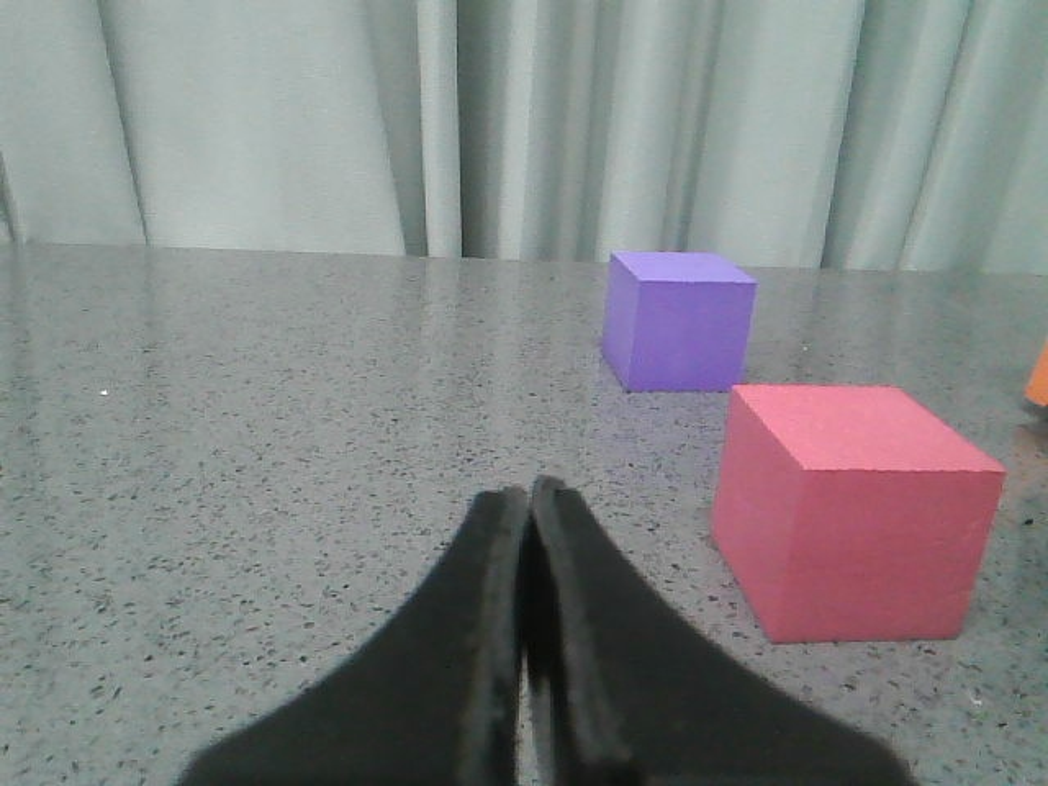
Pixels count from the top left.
> Would a small pan to the left move the pink-red cube at (x=857, y=506) closer to the edge of the picture?
A) no B) yes
B) yes
> After releasing the pink-red cube at (x=857, y=506), which way in the camera image should the wrist move to get to the purple cube at (x=678, y=310), left or right?
A) left B) right
A) left
> If this picture were rotated 90 degrees clockwise, which of the purple cube at (x=678, y=310) or the pink-red cube at (x=857, y=506) would be further left?
A) the pink-red cube B) the purple cube
A) the pink-red cube
> A robot reported the pink-red cube at (x=857, y=506) as the more distant object compared with the purple cube at (x=678, y=310). Was that report accurate?
A) yes B) no
B) no
> If a background remover erased everything farther away than the nearer of the purple cube at (x=678, y=310) and the pink-red cube at (x=857, y=506), would the purple cube at (x=678, y=310) survive?
A) no B) yes
A) no
